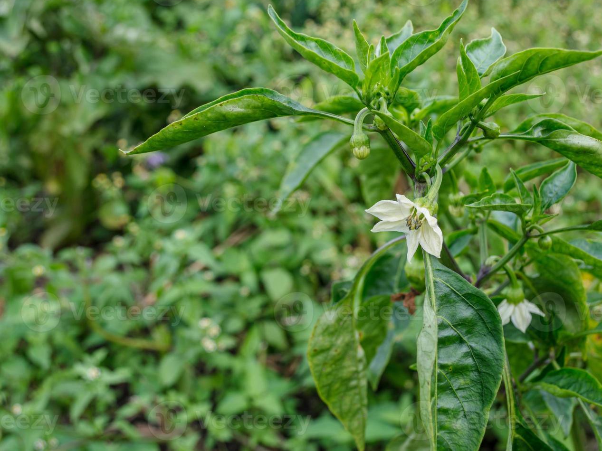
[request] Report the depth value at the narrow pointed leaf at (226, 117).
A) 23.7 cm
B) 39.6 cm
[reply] A
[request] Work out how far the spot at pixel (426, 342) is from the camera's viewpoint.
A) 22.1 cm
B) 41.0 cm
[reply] A
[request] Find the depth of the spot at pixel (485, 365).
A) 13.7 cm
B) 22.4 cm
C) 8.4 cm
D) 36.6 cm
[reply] B
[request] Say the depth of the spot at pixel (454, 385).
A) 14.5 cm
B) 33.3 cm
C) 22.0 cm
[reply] C
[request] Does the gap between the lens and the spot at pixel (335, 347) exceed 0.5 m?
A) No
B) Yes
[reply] A
